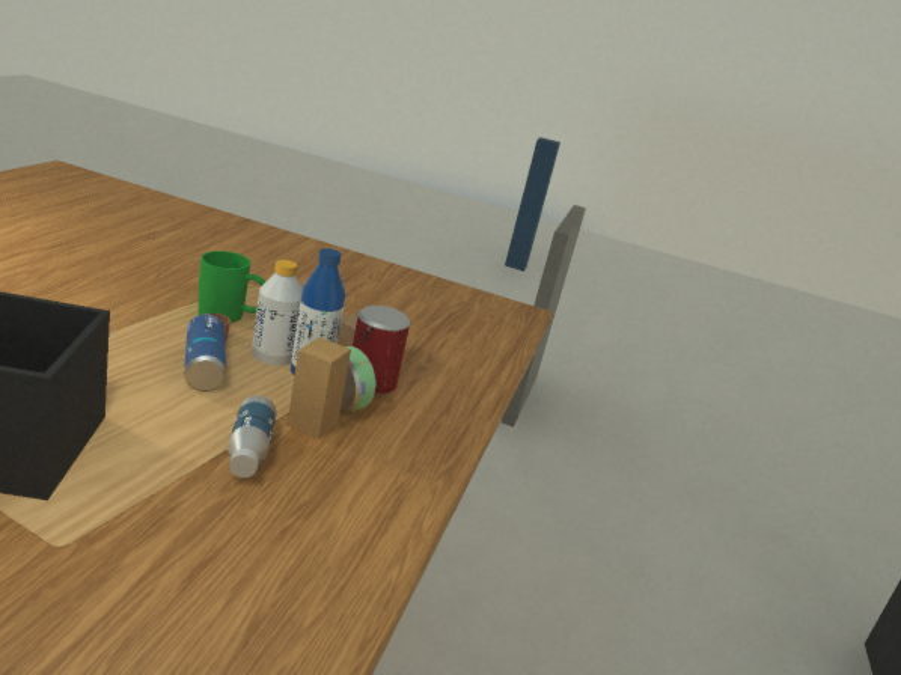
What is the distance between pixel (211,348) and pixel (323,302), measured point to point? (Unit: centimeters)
16 cm
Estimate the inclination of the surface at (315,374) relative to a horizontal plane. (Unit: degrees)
90°
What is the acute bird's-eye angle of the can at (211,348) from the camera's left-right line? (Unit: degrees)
74°
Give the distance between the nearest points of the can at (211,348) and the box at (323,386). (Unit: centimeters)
10 cm
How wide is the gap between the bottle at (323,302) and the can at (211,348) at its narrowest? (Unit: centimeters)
9 cm
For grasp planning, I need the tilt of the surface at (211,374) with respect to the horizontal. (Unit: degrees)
90°
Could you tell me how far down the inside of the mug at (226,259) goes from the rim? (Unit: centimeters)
9 cm
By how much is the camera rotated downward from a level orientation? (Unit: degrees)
24°
